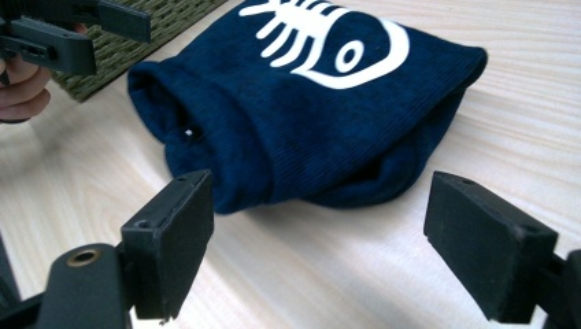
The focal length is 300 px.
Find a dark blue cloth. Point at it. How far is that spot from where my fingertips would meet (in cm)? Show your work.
Where the fingertips would meet: at (313, 181), depth ≈ 11.2 cm
Dark blue cloth: at (317, 133), depth ≈ 15.8 cm
Forward = object depth − fingertip depth = 15.8 − 11.2 = 4.6 cm
Right of the fingertips ≈ 0.6 cm
Down from the fingertips ≈ -2.3 cm
Straight-line distance = √(forward² + right² + down²) = √(4.6² + 0.6² + (-2.3)²) = 5.2 cm
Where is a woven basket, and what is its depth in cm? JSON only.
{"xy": [176, 14], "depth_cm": 36.6}
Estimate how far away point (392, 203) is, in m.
0.172
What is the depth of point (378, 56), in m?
0.170
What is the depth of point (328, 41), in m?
0.197
